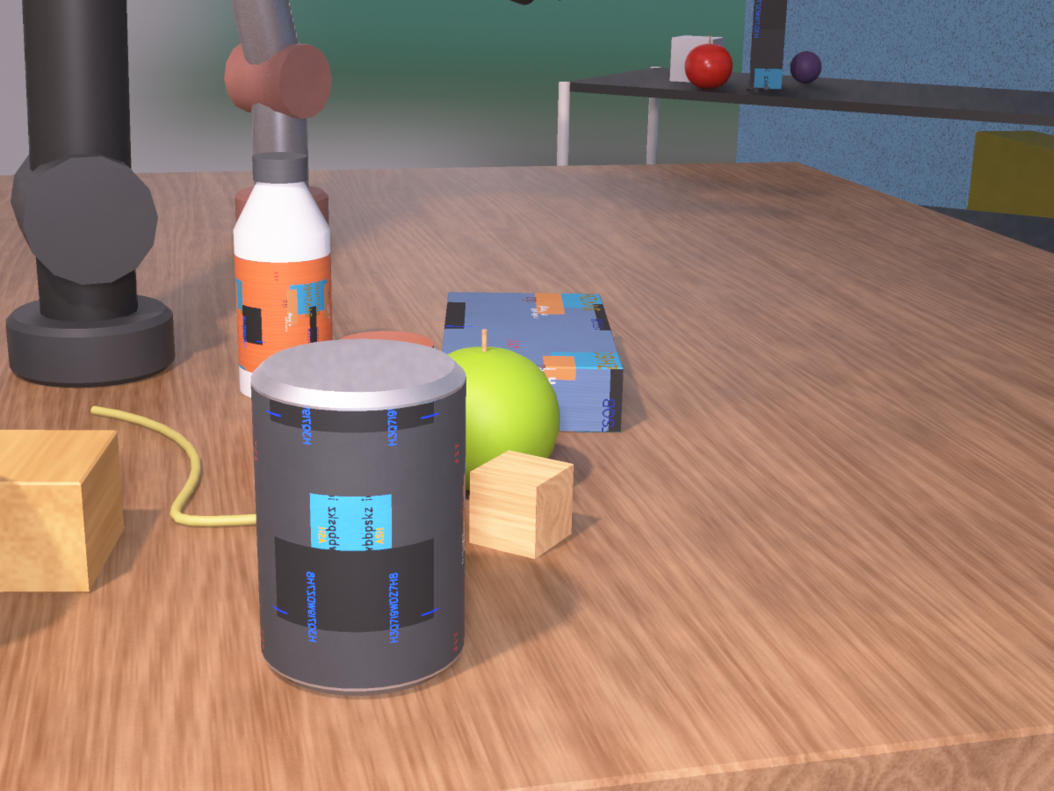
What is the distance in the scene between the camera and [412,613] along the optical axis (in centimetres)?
49.6

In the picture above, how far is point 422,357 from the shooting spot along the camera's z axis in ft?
1.677

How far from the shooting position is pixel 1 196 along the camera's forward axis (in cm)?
142.9

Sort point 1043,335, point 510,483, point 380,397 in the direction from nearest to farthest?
point 380,397
point 510,483
point 1043,335

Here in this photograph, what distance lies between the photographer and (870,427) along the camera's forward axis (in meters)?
0.795

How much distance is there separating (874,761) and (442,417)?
18.2 cm

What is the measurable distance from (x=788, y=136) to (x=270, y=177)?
4.641m

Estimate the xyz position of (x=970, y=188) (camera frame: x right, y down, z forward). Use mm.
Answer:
(1096, -510, 3586)

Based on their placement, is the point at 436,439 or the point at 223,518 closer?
the point at 436,439

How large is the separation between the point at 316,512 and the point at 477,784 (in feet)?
0.335

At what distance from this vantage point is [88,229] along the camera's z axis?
0.815 metres

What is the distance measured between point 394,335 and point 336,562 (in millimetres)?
375

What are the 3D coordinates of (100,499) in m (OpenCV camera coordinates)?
(-0.174, 0.043, 0.594)

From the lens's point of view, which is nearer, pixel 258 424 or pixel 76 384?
pixel 258 424

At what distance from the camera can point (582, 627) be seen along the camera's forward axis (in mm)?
557

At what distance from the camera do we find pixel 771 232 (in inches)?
52.28

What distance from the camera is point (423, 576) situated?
0.495 m
